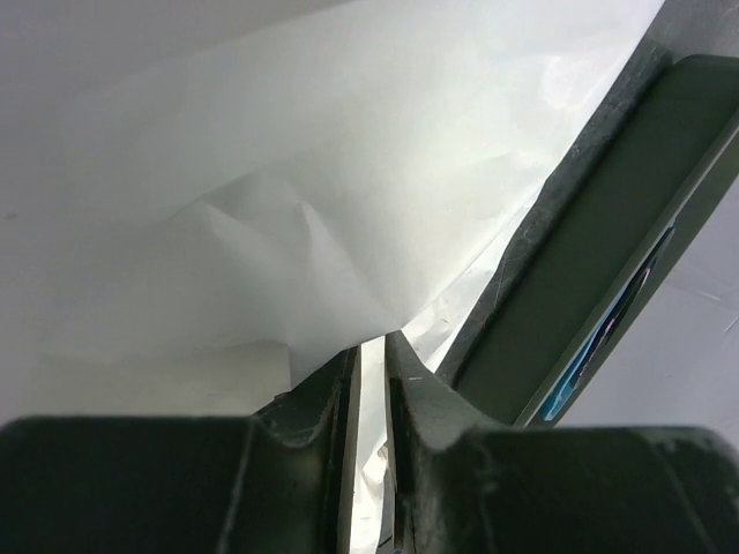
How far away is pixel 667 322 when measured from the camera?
81.7cm

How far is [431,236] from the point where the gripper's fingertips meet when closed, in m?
0.040

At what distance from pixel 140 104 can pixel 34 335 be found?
57mm

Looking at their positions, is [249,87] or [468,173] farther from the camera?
[468,173]

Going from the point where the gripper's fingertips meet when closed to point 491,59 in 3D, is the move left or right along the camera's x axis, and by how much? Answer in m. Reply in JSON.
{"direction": "right", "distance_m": 0.038}

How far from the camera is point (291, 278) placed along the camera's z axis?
0.136 metres

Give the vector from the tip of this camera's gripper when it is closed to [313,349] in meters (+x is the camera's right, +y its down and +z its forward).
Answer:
(-0.019, 0.005, 0.000)

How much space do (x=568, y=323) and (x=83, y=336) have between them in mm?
269

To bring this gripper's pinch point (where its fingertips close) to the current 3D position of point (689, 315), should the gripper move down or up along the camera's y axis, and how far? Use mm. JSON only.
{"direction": "down", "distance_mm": 47}

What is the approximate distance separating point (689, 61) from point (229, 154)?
32.8 cm

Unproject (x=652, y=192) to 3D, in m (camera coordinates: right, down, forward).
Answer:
(0.173, -0.054, 0.280)

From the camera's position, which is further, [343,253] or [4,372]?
[343,253]

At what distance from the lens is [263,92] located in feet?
0.359

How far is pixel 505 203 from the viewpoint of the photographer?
0.545 feet

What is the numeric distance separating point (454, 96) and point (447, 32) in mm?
18

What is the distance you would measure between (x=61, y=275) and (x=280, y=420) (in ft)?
0.208

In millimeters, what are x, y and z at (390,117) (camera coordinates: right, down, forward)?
(4, -47, 132)

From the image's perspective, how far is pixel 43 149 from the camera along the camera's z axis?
84 millimetres

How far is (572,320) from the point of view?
29.2 centimetres

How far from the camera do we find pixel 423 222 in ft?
0.500

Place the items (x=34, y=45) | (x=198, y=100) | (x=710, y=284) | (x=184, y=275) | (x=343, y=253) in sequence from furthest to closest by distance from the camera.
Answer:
(x=710, y=284), (x=343, y=253), (x=184, y=275), (x=198, y=100), (x=34, y=45)

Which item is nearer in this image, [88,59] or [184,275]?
[88,59]

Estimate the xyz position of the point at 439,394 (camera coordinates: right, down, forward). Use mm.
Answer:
(13, 23, 89)

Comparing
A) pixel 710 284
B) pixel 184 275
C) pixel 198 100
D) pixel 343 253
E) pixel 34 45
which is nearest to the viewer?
pixel 34 45

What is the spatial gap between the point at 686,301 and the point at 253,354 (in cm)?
88.4

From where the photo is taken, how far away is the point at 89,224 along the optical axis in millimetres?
97

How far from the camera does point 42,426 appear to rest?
33 mm
